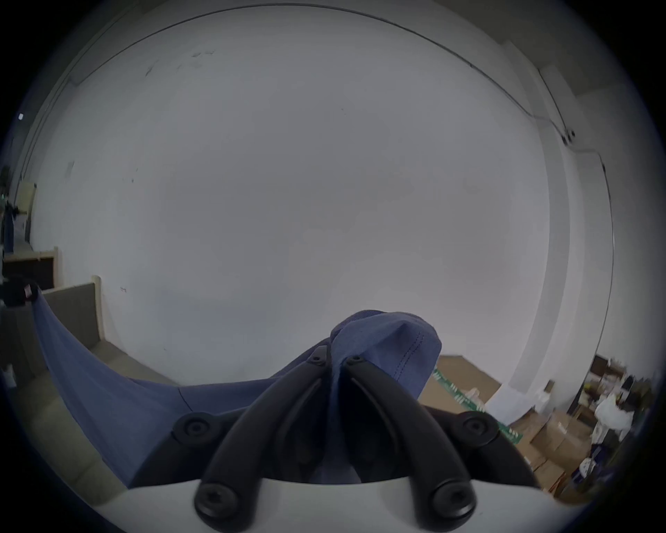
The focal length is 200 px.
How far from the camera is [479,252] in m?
0.791

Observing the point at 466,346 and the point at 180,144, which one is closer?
the point at 180,144

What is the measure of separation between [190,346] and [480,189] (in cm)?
156.1

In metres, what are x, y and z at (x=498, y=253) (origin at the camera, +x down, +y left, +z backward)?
(-0.069, -0.880, -0.807)

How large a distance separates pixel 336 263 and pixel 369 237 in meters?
0.159

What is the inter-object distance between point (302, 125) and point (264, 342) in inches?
34.71

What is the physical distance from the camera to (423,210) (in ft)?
2.441

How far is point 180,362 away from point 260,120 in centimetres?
112.7

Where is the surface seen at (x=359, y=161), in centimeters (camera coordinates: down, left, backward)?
(-41.2, -10.3, -70.1)

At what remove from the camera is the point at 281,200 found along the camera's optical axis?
2.225 feet

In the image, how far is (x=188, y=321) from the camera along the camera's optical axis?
2.161ft

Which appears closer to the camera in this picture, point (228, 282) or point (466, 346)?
point (228, 282)

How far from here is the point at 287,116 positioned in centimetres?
64.9

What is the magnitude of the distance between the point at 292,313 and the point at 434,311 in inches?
23.72

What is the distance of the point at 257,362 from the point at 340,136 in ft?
3.213

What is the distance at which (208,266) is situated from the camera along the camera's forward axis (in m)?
0.659

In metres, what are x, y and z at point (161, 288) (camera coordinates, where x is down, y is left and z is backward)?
(0.091, 0.734, -0.631)

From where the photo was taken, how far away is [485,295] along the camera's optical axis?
815mm

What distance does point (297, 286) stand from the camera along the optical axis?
71.0 centimetres

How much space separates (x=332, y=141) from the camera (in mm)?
682

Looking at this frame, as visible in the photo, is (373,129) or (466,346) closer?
(373,129)
